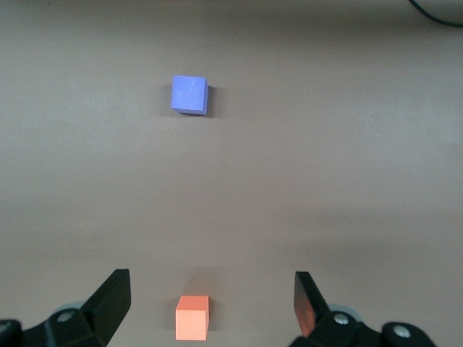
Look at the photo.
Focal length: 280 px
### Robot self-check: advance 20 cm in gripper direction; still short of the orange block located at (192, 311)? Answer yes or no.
yes

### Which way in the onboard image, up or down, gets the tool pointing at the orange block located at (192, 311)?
down

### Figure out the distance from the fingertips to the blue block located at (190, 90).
41.6 cm

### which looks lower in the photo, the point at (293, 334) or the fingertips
the point at (293, 334)

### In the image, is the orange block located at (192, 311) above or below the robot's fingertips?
below

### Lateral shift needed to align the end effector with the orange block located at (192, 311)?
left by 6.8 cm

